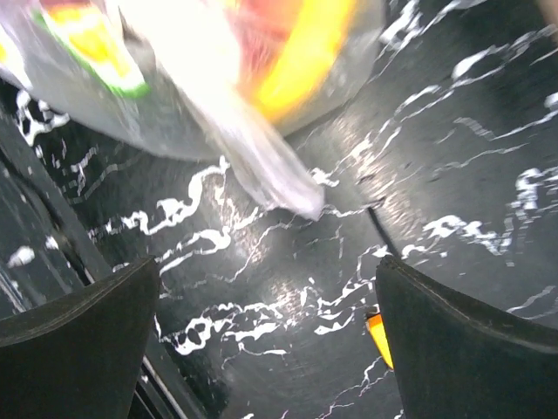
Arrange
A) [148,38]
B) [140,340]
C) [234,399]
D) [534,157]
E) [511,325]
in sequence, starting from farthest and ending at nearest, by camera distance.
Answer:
[234,399] → [534,157] → [148,38] → [140,340] → [511,325]

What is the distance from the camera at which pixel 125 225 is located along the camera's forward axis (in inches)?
12.88

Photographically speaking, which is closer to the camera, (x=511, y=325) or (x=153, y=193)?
(x=511, y=325)

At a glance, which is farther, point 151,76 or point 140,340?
point 151,76

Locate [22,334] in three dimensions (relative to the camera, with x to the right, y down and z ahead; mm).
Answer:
(-49, 24, 70)

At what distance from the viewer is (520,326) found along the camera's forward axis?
8.0 centimetres

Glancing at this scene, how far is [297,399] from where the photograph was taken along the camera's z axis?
333 mm

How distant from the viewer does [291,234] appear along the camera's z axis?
12.44 inches

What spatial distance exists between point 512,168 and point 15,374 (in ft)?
1.083

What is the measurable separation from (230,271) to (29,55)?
207mm

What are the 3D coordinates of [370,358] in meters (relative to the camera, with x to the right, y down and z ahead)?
(0.078, 0.128, 0.323)

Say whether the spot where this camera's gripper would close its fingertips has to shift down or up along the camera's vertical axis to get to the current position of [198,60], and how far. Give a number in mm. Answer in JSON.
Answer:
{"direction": "up", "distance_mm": 98}

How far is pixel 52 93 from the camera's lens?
0.667ft

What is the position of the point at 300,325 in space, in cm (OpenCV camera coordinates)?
(1.8, 10.0, 32.5)

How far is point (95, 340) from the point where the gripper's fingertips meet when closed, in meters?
0.071

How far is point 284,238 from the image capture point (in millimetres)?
317

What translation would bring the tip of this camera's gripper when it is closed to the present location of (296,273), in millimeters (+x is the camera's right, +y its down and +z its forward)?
(20, 34, 170)

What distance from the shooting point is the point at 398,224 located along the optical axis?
308 mm

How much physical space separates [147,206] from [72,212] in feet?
0.238

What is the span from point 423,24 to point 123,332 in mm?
295

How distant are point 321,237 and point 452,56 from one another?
0.172m

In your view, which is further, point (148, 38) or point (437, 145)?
point (437, 145)

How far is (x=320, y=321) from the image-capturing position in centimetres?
32.3

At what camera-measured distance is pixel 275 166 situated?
0.650 ft

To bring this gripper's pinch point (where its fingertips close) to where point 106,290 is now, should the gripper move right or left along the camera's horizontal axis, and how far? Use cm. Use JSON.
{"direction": "left", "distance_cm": 4.2}

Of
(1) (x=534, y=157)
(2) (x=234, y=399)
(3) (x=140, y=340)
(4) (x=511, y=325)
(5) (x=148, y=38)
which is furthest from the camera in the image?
(2) (x=234, y=399)

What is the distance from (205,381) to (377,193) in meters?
0.225
